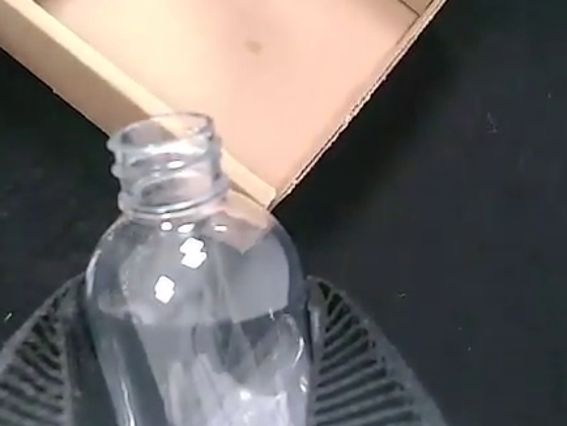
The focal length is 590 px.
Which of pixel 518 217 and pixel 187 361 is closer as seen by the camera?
pixel 187 361

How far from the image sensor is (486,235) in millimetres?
269

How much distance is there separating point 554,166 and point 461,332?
0.093 meters

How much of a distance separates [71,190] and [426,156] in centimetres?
15.6

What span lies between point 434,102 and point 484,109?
0.078ft

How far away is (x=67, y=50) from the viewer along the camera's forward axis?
0.193 meters

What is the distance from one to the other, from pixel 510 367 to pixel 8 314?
20.1cm

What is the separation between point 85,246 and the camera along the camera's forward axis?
9.05 inches

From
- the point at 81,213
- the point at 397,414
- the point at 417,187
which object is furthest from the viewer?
the point at 417,187

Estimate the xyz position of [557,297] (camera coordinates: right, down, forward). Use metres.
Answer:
(0.116, 0.036, 0.267)

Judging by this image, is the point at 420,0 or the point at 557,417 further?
the point at 420,0

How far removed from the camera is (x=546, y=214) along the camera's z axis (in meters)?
0.278

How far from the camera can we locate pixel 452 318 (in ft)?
0.835

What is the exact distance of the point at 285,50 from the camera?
0.278m

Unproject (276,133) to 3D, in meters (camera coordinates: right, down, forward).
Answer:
(-0.003, -0.035, 0.263)

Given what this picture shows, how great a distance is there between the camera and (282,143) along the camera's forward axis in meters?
0.262

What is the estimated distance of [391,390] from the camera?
0.100 meters

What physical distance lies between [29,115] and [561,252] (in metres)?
0.237

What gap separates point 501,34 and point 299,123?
0.374 ft

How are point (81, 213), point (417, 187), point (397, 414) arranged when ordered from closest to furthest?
point (397, 414), point (81, 213), point (417, 187)

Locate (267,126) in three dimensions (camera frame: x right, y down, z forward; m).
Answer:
(-0.007, -0.038, 0.263)

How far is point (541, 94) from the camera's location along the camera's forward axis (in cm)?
29.7

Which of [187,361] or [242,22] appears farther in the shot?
[242,22]
